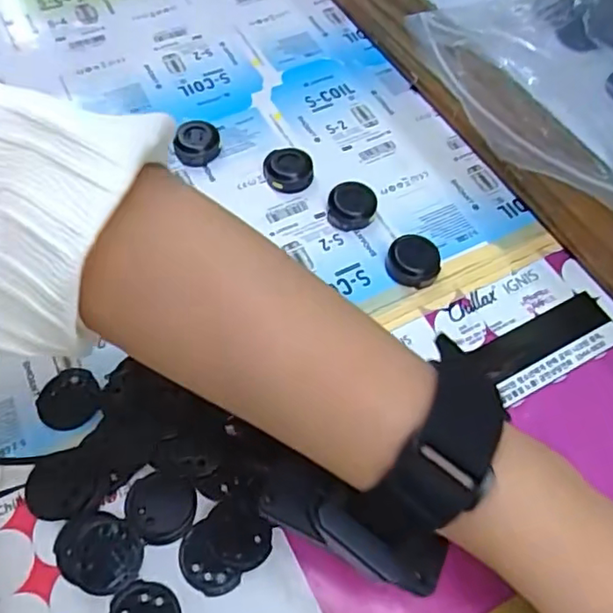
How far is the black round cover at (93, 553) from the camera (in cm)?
26.0
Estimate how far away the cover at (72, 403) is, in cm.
29.6
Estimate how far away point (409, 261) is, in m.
0.338
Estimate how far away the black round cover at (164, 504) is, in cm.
27.1
